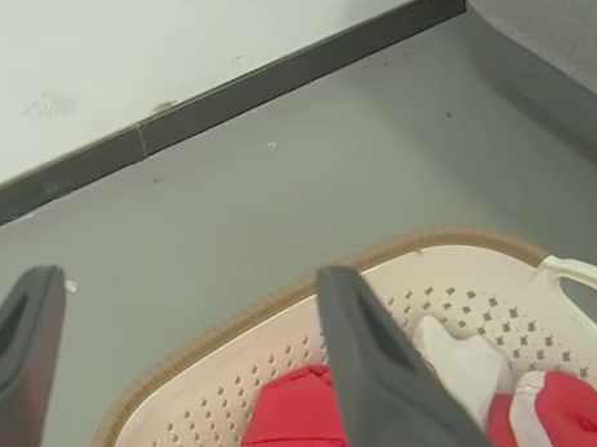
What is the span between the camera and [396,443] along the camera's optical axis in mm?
78

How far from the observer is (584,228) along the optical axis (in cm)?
56.0

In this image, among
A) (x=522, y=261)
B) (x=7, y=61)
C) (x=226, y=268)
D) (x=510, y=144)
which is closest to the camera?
(x=522, y=261)

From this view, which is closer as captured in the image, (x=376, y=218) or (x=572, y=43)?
(x=572, y=43)

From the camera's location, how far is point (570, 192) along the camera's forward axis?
0.585 metres

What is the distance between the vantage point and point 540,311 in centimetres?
38.7

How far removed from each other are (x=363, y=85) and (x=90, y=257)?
0.333 metres

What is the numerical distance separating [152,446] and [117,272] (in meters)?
0.219

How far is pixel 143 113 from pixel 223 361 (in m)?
0.316

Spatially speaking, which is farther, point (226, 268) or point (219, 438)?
point (226, 268)

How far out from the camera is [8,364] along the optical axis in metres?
0.077

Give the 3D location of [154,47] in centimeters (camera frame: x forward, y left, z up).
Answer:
(55.1, 12.7, 15.7)

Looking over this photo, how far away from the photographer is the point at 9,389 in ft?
0.244

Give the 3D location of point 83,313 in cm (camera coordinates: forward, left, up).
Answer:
(52.2, 18.0, -7.7)

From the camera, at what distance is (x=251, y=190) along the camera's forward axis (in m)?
0.598

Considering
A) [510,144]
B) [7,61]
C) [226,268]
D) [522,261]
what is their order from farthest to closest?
1. [510,144]
2. [226,268]
3. [7,61]
4. [522,261]

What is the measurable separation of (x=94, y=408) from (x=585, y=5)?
1.513 ft

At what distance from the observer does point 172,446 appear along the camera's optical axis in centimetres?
37.7

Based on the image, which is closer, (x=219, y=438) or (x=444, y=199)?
(x=219, y=438)

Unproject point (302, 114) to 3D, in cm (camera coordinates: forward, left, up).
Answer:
(65.6, -0.4, 11.1)

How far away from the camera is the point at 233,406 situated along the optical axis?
389mm

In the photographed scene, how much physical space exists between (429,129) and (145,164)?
0.281m

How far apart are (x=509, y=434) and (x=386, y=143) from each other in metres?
0.315
